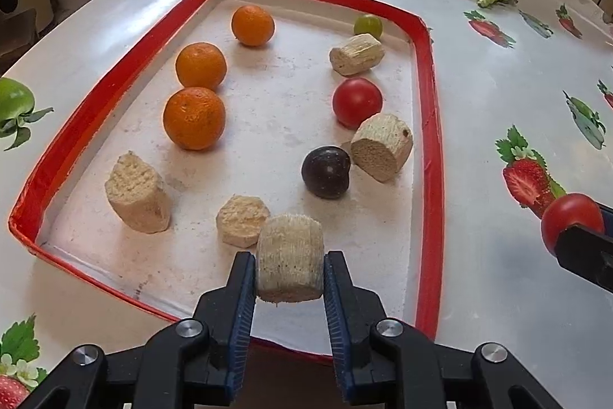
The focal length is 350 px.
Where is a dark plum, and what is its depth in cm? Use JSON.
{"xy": [326, 172], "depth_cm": 17.9}
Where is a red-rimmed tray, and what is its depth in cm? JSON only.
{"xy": [428, 118], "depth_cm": 21.7}
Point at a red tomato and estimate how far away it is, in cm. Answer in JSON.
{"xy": [357, 102], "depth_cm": 21.0}
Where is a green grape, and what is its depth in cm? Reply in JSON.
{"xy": [369, 26], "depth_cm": 27.9}
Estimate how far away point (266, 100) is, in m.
0.235
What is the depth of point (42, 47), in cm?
22.2
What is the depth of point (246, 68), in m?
0.253
